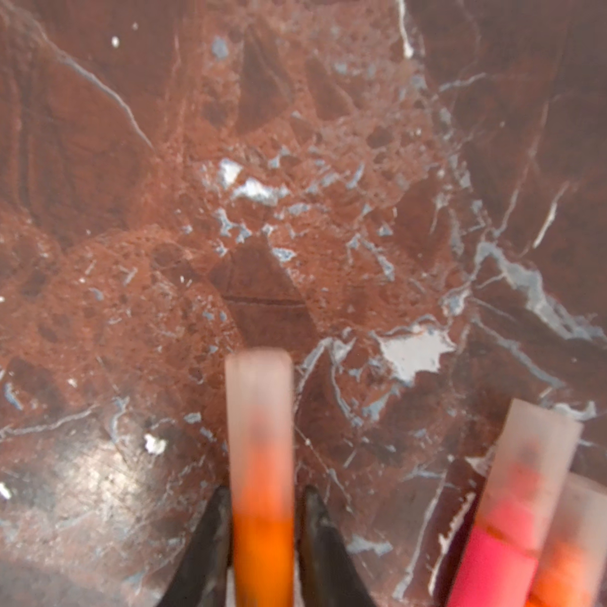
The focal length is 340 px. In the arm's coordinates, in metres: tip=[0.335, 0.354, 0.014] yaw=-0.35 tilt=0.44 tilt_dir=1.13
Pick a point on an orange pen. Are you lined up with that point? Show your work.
Orange pen: pixel (272, 565)
Going straight down, the gripper lands at: (257, 501)
Offset right in the image ≈ 0.002 m
Offset up in the image ≈ -0.002 m
Image right, in the arm's axes = (cos(yaw), sin(yaw)) = (cos(-0.35), sin(-0.35)) = (0.939, -0.343)
Image up, in the arm's axes = (-sin(yaw), cos(yaw)) = (0.343, 0.939)
Move = offset right × image right + offset up × image up = 0.002 × (0.939, -0.343) + (-0.002) × (0.343, 0.939) = (0.001, -0.003) m
Target = tip + move = (0.335, 0.354) + (0.001, -0.003) = (0.336, 0.351) m
Distance to move = √(0.001² + (-0.003)²) = 0.003 m
Lined up (within 0.02 m)? 0.003 < 0.02, so yes
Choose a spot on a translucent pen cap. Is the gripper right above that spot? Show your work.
Translucent pen cap: pixel (538, 437)
Going straight down, the gripper lands at: (257, 501)
Offset right in the image ≈ 0.074 m
Offset up in the image ≈ 0.018 m
Image right, in the arm's axes = (cos(yaw), sin(yaw)) = (cos(-0.35), sin(-0.35)) = (0.939, -0.343)
Image up, in the arm's axes = (-sin(yaw), cos(yaw)) = (0.343, 0.939)
Move = offset right × image right + offset up × image up = 0.074 × (0.939, -0.343) + 0.018 × (0.343, 0.939) = (0.076, -0.008) m
Target = tip + move = (0.335, 0.354) + (0.076, -0.008) = (0.411, 0.346) m
Distance to move = √(0.076² + (-0.008)²) = 0.076 m
Lined up (within 0.02 m)? 0.076 ≥ 0.02, so no
